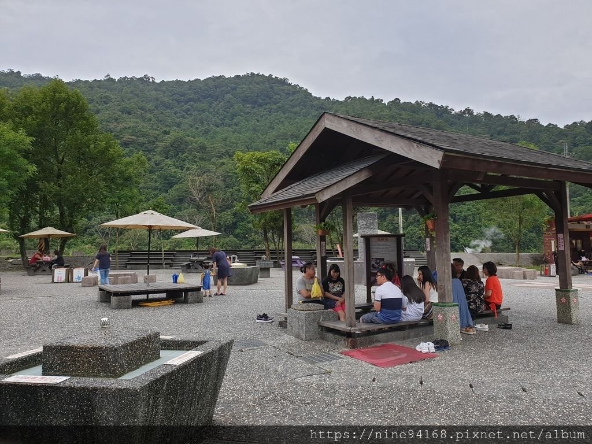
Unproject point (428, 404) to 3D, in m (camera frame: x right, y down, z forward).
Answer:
(1.21, 1.66, 3.87)

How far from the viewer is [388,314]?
626 cm

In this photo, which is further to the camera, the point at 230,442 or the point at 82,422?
the point at 230,442

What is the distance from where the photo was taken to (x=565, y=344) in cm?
615

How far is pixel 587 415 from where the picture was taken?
141 inches

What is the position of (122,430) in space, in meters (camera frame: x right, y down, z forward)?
(-0.92, 1.10, 2.25)

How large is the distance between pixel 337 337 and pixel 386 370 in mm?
1437

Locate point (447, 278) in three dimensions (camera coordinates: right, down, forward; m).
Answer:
(2.15, 0.80, 6.04)

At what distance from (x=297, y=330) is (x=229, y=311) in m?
3.35

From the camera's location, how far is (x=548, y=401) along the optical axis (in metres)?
3.92

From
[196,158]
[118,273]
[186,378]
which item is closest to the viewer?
[186,378]

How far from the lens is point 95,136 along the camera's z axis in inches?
980

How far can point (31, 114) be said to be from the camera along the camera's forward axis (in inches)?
940

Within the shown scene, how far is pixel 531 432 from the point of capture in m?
3.27

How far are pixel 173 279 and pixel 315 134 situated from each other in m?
6.85

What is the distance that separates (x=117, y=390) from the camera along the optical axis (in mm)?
2242

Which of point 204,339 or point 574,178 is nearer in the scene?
point 204,339

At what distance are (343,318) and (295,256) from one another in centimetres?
1988

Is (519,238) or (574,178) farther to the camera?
(519,238)

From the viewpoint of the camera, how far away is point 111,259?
2730 centimetres

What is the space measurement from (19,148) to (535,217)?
26.1 metres

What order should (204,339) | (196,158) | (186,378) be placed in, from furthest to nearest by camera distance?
1. (196,158)
2. (204,339)
3. (186,378)

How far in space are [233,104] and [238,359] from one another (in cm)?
7228
